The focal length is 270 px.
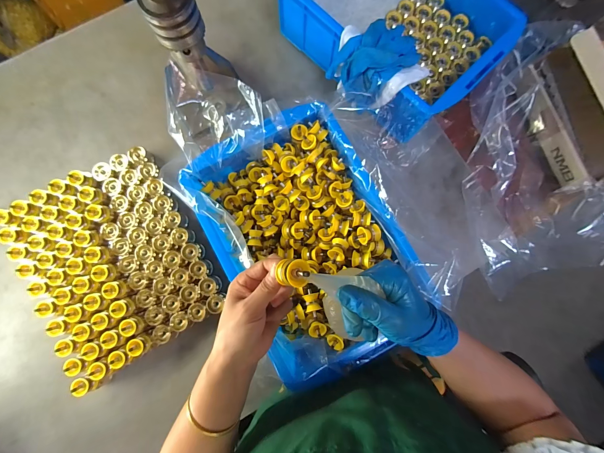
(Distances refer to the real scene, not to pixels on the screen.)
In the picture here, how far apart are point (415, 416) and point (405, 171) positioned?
358 mm

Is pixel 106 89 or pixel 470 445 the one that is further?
pixel 106 89

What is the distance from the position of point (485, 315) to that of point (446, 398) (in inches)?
36.87

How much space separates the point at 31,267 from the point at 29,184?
0.539ft

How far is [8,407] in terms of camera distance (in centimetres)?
42.5

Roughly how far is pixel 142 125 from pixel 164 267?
0.275 meters

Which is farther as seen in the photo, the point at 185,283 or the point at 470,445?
the point at 185,283

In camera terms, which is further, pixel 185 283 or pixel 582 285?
pixel 582 285

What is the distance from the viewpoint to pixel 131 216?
45.5 cm

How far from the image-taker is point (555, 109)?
46.8cm

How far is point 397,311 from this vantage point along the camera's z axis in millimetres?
226

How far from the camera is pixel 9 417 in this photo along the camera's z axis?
42.3cm

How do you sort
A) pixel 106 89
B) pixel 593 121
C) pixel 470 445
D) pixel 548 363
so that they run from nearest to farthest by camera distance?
pixel 470 445 → pixel 593 121 → pixel 106 89 → pixel 548 363

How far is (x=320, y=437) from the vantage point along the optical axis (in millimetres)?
247

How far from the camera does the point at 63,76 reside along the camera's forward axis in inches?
19.79

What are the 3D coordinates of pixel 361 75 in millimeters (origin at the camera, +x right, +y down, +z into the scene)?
(88, -225, 407)

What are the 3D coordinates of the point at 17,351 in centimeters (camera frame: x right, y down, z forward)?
(-46.7, 20.5, 43.9)

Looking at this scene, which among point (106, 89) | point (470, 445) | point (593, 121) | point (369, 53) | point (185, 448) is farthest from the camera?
point (106, 89)

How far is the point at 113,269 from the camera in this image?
0.434m

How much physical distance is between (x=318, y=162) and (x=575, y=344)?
4.214ft

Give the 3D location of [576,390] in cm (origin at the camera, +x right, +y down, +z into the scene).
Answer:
(100.4, 60.1, 98.9)

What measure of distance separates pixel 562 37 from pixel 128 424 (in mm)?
957

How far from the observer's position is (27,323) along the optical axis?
0.445 metres
